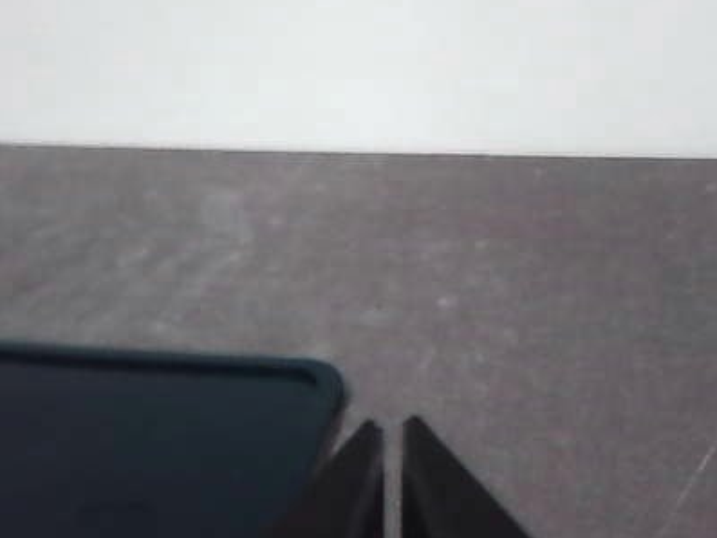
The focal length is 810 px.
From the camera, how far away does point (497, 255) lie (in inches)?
21.02

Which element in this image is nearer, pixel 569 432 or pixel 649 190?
pixel 569 432

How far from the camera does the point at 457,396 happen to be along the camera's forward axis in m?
0.394

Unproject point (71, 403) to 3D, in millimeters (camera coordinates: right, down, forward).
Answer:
(-139, 65, 404)

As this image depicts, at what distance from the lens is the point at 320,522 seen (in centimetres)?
9.0

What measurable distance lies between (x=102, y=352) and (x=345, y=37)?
1.229 ft

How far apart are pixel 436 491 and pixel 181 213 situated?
55.3cm

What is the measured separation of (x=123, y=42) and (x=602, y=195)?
44.0 centimetres

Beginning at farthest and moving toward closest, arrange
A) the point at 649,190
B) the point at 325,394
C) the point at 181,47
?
the point at 181,47
the point at 649,190
the point at 325,394

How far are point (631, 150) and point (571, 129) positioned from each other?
0.178ft

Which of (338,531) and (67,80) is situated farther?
(67,80)

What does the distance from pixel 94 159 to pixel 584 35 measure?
445 mm

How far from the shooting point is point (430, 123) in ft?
2.342

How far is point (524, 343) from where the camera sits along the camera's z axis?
43.4 centimetres

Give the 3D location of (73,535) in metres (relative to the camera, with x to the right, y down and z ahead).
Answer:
(-0.110, 0.103, 0.322)

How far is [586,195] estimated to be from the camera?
0.620m

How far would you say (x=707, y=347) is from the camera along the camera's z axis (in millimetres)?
421

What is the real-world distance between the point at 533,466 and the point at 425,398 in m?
0.067

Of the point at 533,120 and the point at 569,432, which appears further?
the point at 533,120

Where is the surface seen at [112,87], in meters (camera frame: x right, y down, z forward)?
(-0.226, -0.167, 0.756)

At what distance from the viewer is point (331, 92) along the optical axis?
72.0cm

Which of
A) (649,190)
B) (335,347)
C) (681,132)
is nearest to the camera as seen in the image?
(335,347)

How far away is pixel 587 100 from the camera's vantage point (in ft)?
2.229
